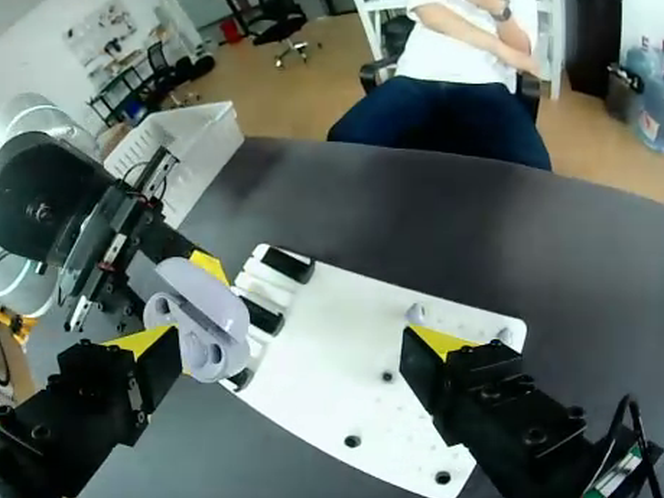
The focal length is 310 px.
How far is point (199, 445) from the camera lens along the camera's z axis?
0.245 m

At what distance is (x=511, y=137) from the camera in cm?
62.2

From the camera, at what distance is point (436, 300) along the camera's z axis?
0.259 m

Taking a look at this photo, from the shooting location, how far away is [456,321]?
0.800ft

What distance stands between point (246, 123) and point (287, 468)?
234.2 centimetres

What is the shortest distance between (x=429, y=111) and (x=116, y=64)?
452.6 cm

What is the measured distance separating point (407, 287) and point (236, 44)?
503.6cm

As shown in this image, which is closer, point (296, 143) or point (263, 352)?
point (263, 352)

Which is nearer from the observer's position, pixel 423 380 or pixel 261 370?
pixel 423 380

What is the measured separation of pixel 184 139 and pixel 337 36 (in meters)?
2.855

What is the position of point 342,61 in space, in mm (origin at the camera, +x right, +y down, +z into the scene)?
(127, -1591, 2259)

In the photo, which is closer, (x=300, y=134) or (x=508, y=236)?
(x=508, y=236)

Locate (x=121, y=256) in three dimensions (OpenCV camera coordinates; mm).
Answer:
(-127, 7, 155)

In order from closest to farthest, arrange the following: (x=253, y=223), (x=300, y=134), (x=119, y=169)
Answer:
(x=253, y=223), (x=119, y=169), (x=300, y=134)

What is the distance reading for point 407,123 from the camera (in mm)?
800

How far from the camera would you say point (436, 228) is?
30.4cm

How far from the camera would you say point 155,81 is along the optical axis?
2658 mm

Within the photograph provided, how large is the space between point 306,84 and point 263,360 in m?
2.411

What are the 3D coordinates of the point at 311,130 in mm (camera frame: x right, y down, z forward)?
(-124, -746, 1828)

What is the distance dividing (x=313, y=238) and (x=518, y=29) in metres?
0.937

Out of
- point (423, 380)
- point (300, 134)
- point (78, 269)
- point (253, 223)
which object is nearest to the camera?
point (423, 380)

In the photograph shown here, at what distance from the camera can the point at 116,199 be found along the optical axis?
144 mm

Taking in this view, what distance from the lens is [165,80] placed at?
2.718 metres
